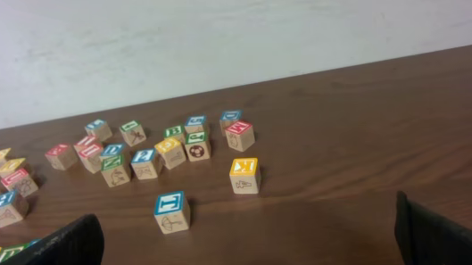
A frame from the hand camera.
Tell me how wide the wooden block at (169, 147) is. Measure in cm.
3.0 centimeters.
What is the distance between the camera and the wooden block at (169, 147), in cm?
40.6 centimeters.
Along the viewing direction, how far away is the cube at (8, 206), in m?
0.361 meters.
